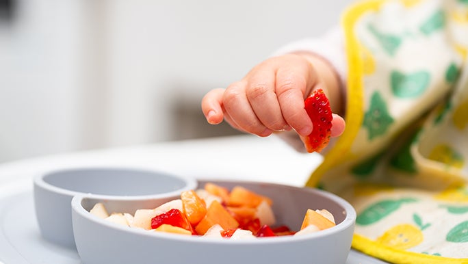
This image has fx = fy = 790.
measured depth of the surface at (451, 105):
18.3 in
farther from lens, the strawberry piece in hand near (318, 121) or the surface at (386, 167):
the surface at (386, 167)
depth excess of the surface at (437, 176) over the surface at (268, 102):
4.2 in
the cantaloupe chunk near (216, 218) z distance from camera:
13.5 in
3D dist the orange melon cube near (245, 198) to the strawberry piece in hand near (318, 121):
2.6 in
lens-to-orange melon cube near (245, 198) distance:
15.0 in
